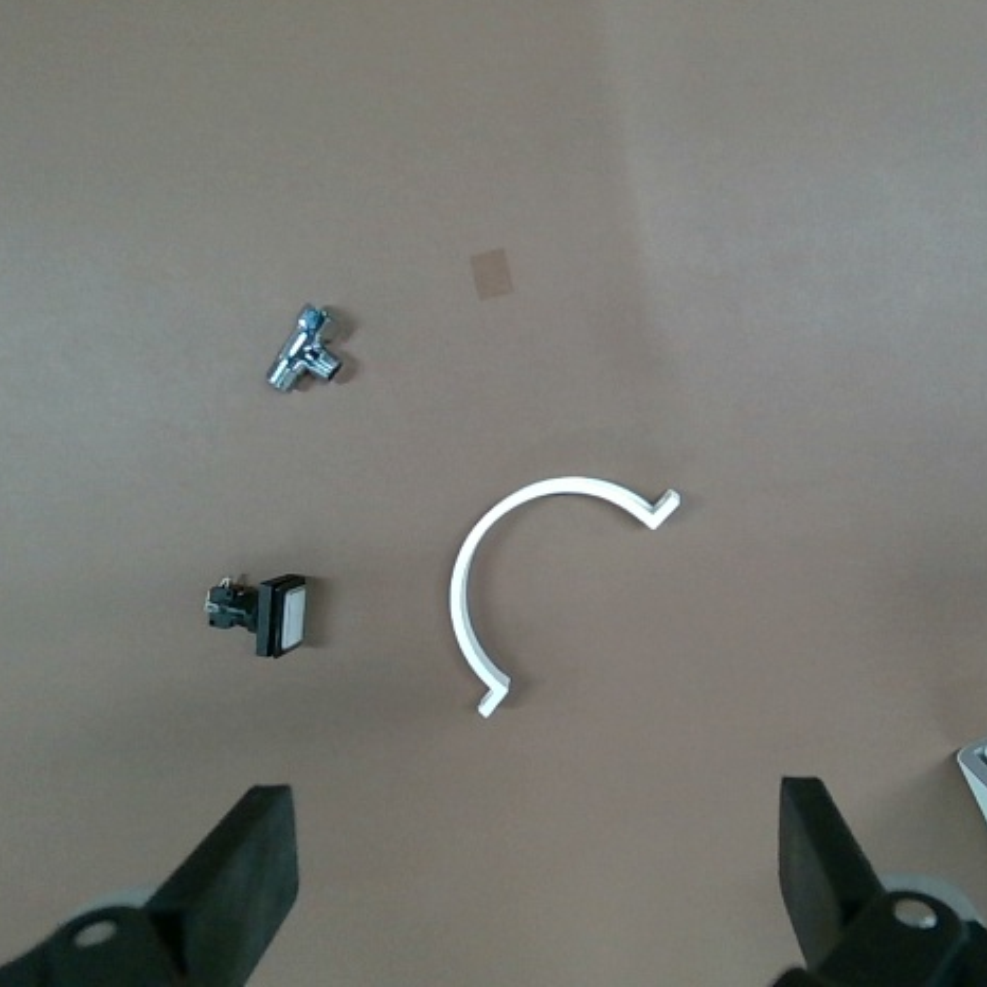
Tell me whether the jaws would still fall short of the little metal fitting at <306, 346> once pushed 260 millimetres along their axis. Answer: yes
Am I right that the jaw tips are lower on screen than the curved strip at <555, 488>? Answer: yes
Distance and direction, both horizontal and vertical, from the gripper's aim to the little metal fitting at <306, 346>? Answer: 177 millimetres to the left, then 121 millimetres up
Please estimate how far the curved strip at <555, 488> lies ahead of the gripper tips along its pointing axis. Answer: 389 millimetres
